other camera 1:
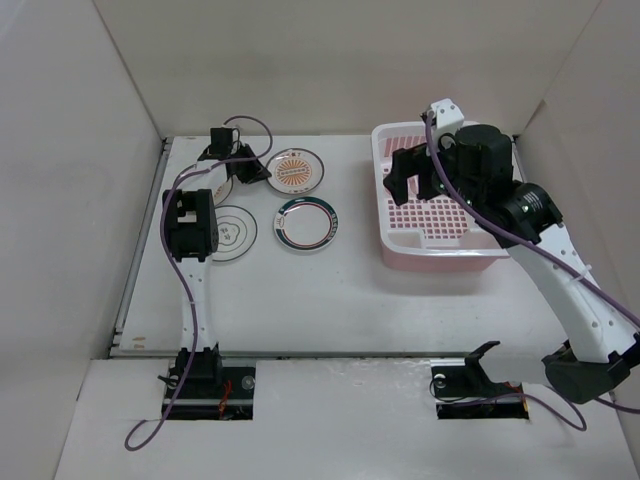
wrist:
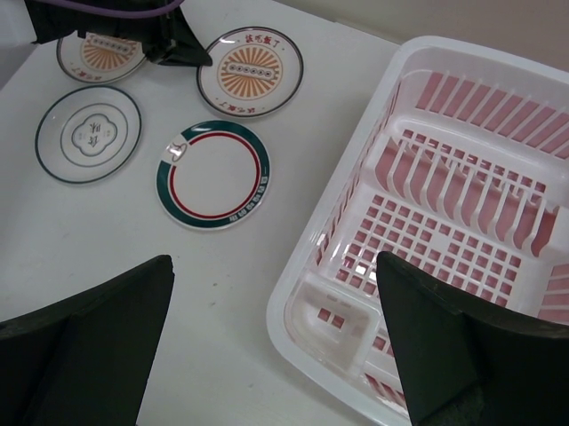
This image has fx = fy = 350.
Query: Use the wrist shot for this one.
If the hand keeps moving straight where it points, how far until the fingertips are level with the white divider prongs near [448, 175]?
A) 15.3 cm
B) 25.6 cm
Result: B) 25.6 cm
